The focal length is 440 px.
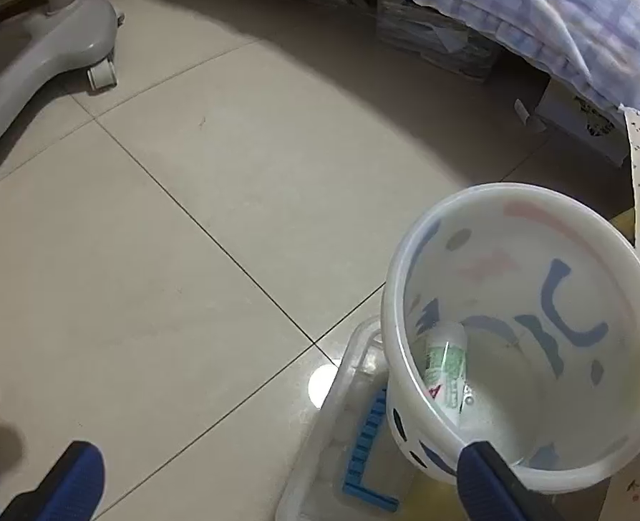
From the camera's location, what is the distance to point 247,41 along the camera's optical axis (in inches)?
34.91

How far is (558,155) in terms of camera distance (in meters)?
0.796

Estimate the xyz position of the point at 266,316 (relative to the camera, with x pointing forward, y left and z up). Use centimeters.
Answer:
(54.1, 6.6, -6.9)

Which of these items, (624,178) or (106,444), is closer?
(106,444)

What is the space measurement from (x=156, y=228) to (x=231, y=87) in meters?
0.349

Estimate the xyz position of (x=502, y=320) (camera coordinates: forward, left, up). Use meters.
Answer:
(0.370, -0.164, -0.049)

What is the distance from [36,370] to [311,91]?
2.166ft

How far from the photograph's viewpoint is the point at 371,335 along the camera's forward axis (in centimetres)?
40.3

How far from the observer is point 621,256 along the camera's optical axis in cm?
24.2

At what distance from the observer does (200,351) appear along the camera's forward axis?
50.7 cm

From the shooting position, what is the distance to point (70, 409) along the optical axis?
448mm

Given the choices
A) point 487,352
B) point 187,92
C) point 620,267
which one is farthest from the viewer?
point 187,92

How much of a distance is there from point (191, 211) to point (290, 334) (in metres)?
0.237

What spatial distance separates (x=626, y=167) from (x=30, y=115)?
1286mm

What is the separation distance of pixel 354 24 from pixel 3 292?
36.95 inches

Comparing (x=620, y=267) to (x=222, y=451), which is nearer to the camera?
(x=620, y=267)

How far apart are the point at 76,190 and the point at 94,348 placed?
0.283 metres

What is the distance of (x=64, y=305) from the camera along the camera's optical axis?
52.0 centimetres

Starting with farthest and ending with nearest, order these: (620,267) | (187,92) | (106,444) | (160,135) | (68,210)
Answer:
(187,92)
(160,135)
(68,210)
(106,444)
(620,267)

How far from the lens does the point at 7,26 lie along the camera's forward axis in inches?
29.96

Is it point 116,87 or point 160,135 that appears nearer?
point 160,135

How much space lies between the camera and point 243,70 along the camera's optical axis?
0.822 meters

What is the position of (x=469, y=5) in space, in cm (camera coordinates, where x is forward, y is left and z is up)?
(55.7, -22.8, 38.9)
